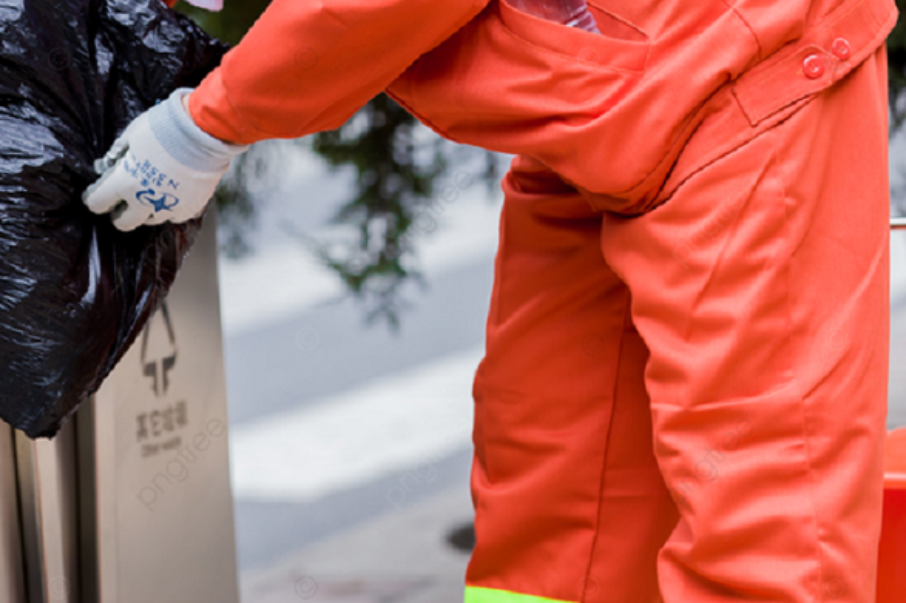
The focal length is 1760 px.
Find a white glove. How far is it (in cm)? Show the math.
Location: (159, 168)
Edges: (96, 213), (209, 134)
Size in pixels = sqrt((209 - 96)^2 + (213 - 134)^2) = 138 px
Real size ≈ 15.2 cm
Depth = focal length * real size / size in pixels = 1760 * 15.2 / 138 = 193.9 cm
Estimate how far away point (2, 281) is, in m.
1.93
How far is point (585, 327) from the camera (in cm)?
201.1
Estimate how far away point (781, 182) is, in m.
1.77
